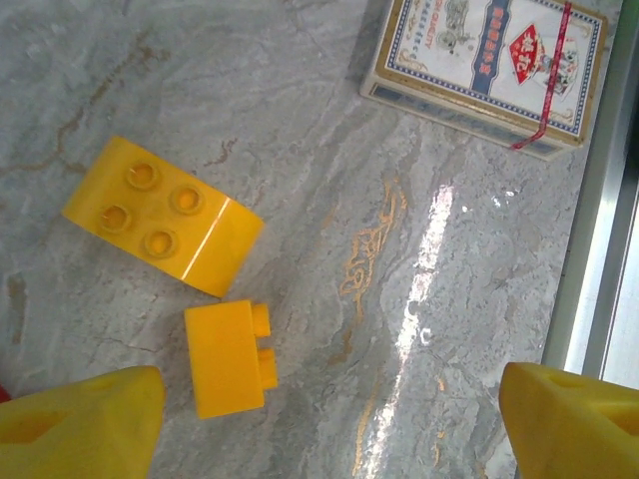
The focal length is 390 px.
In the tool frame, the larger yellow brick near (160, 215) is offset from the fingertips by 54 mm to the left, 25 mm up and 47 mm forward.
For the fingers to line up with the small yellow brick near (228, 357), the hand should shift 29 mm to the left.
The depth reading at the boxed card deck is 151 mm.
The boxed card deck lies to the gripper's right.
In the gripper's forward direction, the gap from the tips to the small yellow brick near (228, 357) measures 19 mm.
